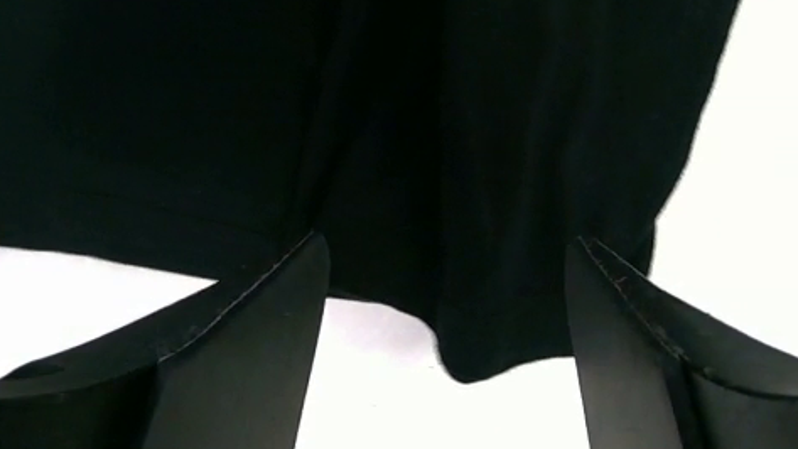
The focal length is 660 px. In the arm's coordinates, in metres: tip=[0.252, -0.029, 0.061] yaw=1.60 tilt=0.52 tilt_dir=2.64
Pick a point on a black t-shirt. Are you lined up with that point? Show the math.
Black t-shirt: pixel (400, 7)
Where the gripper would land: (413, 182)
Offset right in the image ~ -0.002 m
Offset up in the image ~ 0.047 m
Image right, in the arm's axes = (cos(yaw), sin(yaw)) = (cos(1.60), sin(1.60)) = (-0.029, 1.000)
Image up, in the arm's axes = (-sin(yaw), cos(yaw)) = (-1.000, -0.029)
Move = offset right * image right + offset up * image up = -0.002 * (-0.029, 1.000) + 0.047 * (-1.000, -0.029) = (-0.047, -0.003) m
New position = tip + move = (0.252, -0.029) + (-0.047, -0.003) = (0.205, -0.032) m
Length of the move = sqrt((-0.047)**2 + (-0.003)**2) = 0.047 m
Lined up (within 0.02 m)? 0.047 >= 0.02, so no
